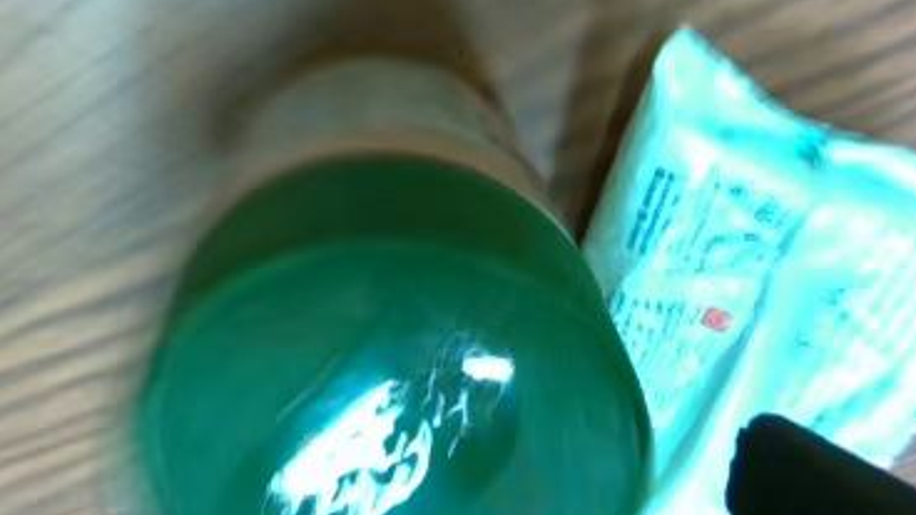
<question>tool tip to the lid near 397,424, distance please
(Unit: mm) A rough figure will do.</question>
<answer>12 millimetres</answer>
